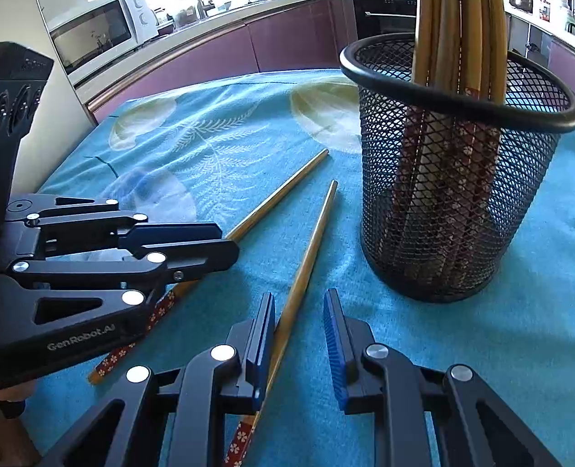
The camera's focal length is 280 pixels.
- whats closer to the camera the point at (224, 180) or the point at (120, 59)
- The point at (224, 180)
- Depth order question: does the point at (79, 341) come after the point at (292, 420) going away from the camera? Return a boolean.
- False
- Find the depth of the point at (335, 440).
- Roughly 0.085 m
- i need the depth for the point at (151, 437)
- Roughly 0.053 m
- What's the as-the-crow-flies distance from the point at (151, 437) to the point at (292, 420)?
- Roughly 0.060 m
